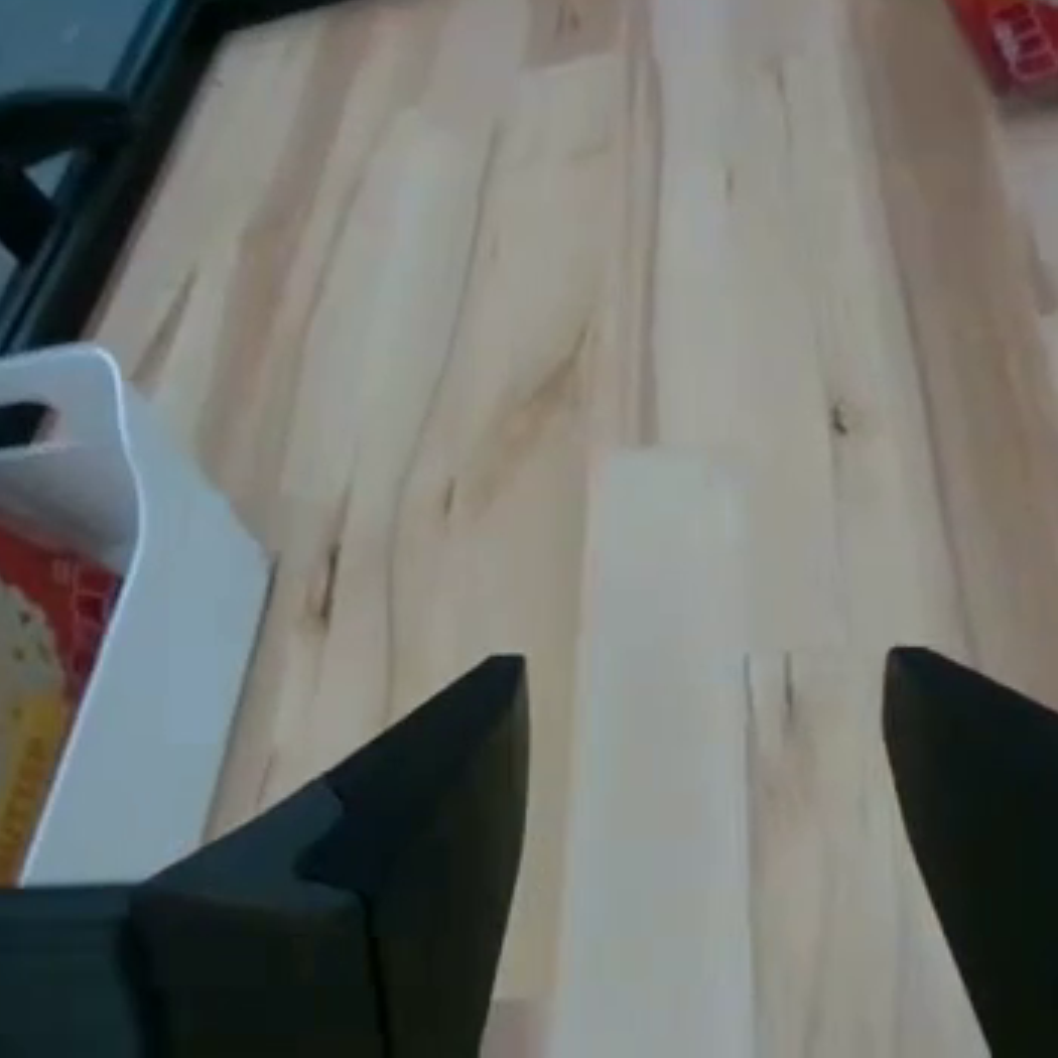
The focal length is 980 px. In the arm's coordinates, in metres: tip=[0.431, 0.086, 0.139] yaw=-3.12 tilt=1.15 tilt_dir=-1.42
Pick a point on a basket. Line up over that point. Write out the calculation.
Basket: pixel (155, 618)
Where the gripper would land: (851, 1036)
Gap right in the picture ≈ -0.149 m
Gap up in the picture ≈ 0.093 m
Picture right, in the arm's axes = (cos(yaw), sin(yaw)) = (cos(-3.12), sin(-3.12)) = (-1.000, -0.022)
Picture up, in the arm's axes = (-sin(yaw), cos(yaw)) = (0.022, -1.000)
Move = gap right * picture right + gap up * picture up = -0.149 * (-1.000, -0.022) + 0.093 * (0.022, -1.000) = (0.151, -0.090) m
Goal = tip + move = (0.431, 0.086) + (0.151, -0.090) = (0.582, -0.004) m
Distance to move = sqrt(0.151^2 + (-0.090)^2) = 0.176 m
Already lined up (within 0.02 m)? 0.176 >= 0.02, so no
